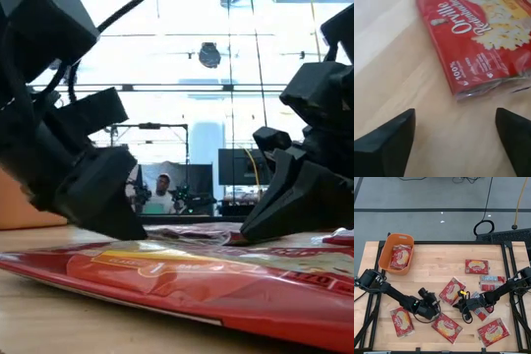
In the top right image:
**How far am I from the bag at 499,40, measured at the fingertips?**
~2.9 inches.

